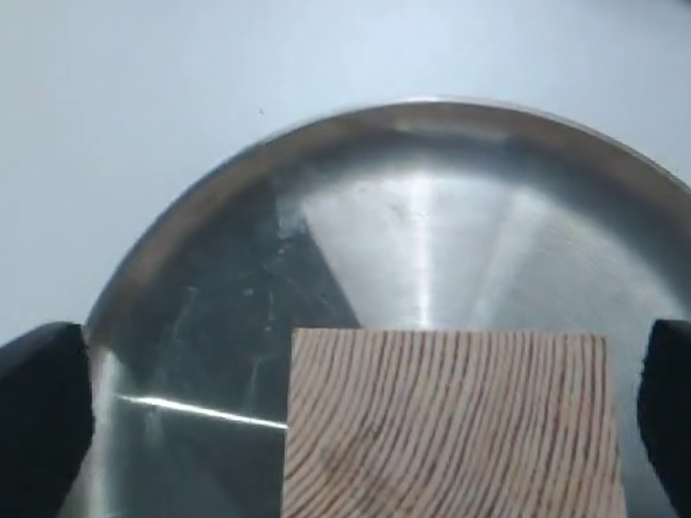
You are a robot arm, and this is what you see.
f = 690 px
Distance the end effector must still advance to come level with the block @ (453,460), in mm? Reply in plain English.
Along the tool axis, the block @ (453,460) sits beyond the tool tip by 32 millimetres.

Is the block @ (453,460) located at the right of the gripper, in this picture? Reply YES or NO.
YES

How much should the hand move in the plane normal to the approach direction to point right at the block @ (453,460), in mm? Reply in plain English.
In the gripper's own frame, pointing the fingers straight at the block @ (453,460) calls for a shift of 20 millimetres to the right and 39 millimetres down.

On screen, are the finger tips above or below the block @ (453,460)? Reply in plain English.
In the 2D image, the finger tips are above the block @ (453,460).

